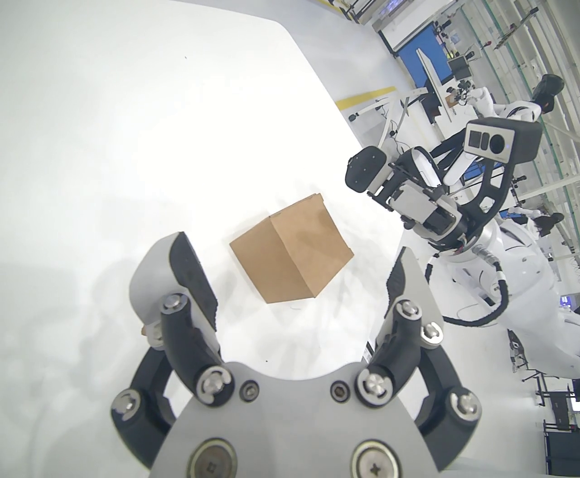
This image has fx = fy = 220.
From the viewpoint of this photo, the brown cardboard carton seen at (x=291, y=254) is 18.9 cm away.
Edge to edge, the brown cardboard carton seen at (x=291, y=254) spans 10.8 cm.
